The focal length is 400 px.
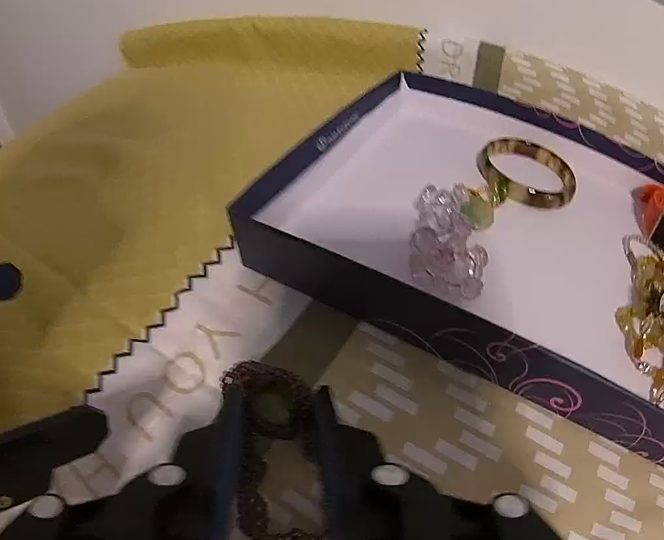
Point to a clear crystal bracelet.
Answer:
(446,257)

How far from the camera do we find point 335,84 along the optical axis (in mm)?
327

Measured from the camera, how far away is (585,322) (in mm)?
149

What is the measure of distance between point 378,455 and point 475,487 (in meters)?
0.05

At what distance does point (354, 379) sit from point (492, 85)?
0.921 feet

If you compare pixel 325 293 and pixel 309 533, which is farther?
pixel 325 293

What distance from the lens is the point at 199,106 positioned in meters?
0.31

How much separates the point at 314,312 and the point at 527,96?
267mm

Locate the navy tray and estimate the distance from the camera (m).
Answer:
(566, 395), 0.114 m

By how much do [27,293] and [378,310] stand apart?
18.0cm

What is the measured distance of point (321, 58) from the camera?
35.1cm

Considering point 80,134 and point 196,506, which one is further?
point 80,134

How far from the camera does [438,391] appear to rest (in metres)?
0.14

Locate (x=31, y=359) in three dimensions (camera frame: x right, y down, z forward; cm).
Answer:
(-13.5, 3.9, 14.1)

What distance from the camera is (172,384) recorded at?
0.449ft

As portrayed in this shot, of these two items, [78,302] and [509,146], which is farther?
[509,146]

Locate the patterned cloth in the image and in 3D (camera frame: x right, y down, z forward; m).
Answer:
(549, 472), at (0.078, 0.067, 0.111)

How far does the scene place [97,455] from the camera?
4.54 inches

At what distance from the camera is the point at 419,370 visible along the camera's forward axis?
14.1 centimetres

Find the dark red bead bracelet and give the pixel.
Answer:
(272, 467)

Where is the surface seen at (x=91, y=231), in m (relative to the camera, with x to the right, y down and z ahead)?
(-0.136, -0.025, 0.200)

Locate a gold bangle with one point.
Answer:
(527, 182)
